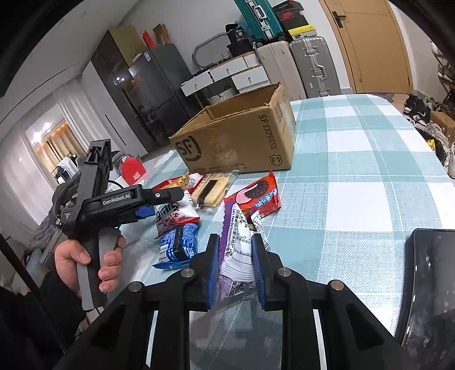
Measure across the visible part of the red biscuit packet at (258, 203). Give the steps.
True size ≈ 4.3 cm
Edges: (248, 185), (265, 215)
Size in the image = √((265 - 248)² + (215 - 185)²) = 34 px
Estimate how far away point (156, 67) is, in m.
1.505
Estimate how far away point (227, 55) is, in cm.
145.5
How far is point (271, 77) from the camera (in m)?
1.348
